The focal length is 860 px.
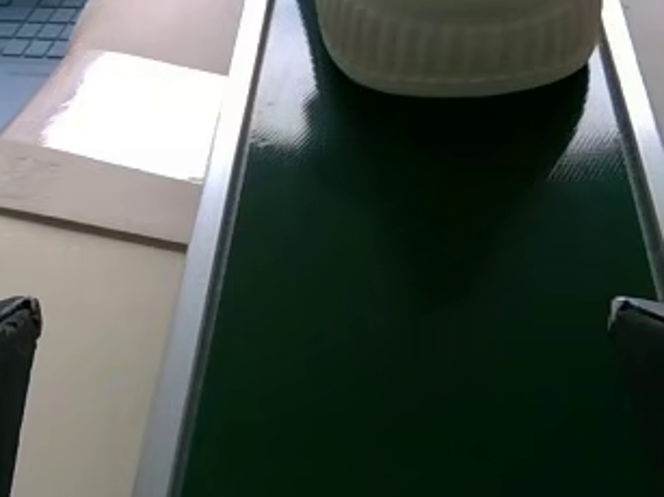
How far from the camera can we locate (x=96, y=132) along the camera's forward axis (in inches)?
10.46

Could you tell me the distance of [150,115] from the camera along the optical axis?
0.885 feet

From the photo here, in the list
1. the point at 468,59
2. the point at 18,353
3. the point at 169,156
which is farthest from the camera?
the point at 169,156

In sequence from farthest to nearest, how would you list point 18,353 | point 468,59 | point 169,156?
point 169,156
point 468,59
point 18,353

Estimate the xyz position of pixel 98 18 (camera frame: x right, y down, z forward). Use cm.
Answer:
(-8.7, -8.5, 31.2)

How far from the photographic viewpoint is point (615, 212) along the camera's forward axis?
0.162 m

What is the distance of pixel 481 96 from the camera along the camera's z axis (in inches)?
7.39

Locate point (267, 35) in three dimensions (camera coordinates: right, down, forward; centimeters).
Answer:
(-1.6, -5.2, 20.8)

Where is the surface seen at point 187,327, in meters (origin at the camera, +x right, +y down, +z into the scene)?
(-0.025, 0.013, 0.144)

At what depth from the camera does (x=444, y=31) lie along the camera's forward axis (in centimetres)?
18.2

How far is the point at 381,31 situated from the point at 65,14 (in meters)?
0.322

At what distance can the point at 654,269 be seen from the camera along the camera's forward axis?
15.2 cm

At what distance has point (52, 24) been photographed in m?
0.449

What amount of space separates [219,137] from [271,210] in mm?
27

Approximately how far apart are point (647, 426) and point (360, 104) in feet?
0.351

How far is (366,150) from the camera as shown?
0.574 feet

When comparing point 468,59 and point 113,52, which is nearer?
point 468,59

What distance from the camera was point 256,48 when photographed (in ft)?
0.668

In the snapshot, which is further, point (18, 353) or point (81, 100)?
point (81, 100)

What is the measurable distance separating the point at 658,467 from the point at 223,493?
5.9 centimetres

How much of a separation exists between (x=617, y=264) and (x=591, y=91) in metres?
0.052

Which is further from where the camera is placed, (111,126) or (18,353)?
(111,126)

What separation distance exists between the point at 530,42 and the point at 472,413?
0.291 ft
